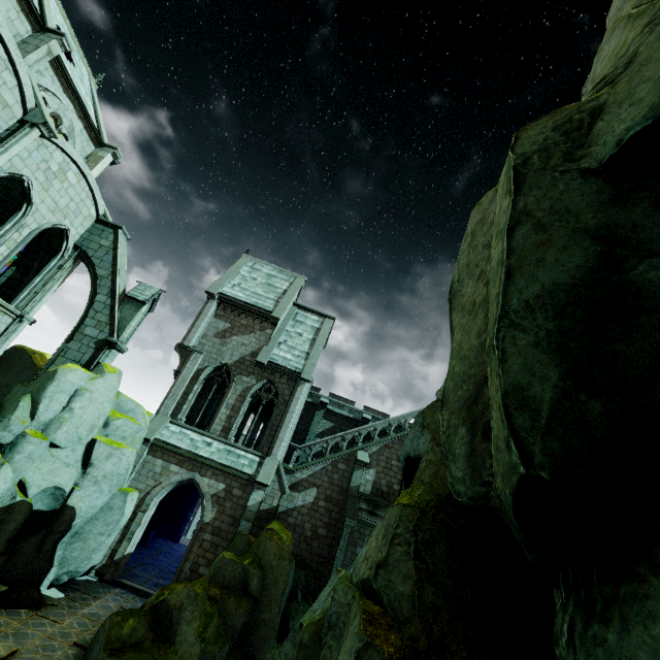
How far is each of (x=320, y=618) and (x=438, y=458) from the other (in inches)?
136

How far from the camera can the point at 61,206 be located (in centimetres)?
1587

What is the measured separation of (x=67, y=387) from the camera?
13312 millimetres

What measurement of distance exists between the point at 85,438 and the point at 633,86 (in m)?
18.4

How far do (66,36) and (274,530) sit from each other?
997 inches

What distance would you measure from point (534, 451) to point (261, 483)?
17.5 m

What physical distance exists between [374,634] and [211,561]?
1601 centimetres

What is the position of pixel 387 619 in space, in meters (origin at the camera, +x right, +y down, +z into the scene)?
(0.75, 3.80, 4.34)

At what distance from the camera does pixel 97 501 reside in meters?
13.9

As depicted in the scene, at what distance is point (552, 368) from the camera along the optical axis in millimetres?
2678

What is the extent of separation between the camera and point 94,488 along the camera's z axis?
1370cm

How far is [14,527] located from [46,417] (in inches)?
147

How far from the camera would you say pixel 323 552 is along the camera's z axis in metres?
18.4

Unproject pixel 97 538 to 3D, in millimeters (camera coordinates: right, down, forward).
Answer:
(-9745, 8751, 13828)

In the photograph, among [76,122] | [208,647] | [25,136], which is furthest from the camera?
[76,122]

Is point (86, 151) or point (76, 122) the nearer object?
point (76, 122)

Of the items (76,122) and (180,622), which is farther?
(76,122)

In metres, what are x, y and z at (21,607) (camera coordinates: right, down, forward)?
(-10.50, 9.45, 11.22)

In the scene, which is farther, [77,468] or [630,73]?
[77,468]

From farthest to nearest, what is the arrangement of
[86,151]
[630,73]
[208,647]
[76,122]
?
[86,151] > [76,122] > [208,647] > [630,73]

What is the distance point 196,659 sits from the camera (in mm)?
10367

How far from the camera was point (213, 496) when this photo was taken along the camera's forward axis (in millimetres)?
17547

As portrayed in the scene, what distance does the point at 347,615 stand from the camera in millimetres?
5113
